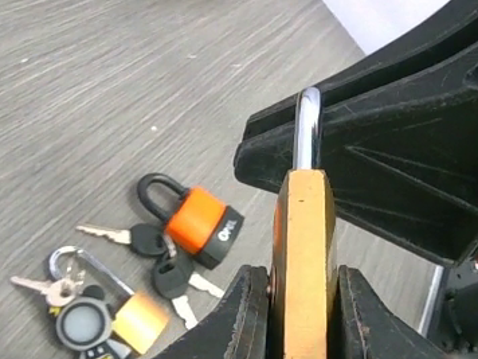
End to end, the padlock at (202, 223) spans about 7 cm.
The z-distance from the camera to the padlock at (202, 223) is 34 cm.
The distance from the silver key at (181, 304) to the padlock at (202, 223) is 5 cm.
